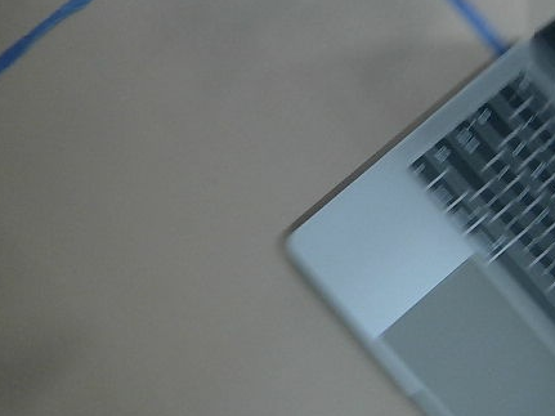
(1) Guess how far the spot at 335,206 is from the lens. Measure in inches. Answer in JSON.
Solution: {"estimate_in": 15.1}
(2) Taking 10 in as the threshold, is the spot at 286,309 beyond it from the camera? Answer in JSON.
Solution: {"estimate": true}
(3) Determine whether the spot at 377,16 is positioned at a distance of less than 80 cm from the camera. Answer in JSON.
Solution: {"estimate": true}
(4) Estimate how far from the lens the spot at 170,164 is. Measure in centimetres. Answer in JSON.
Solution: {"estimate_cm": 39.1}
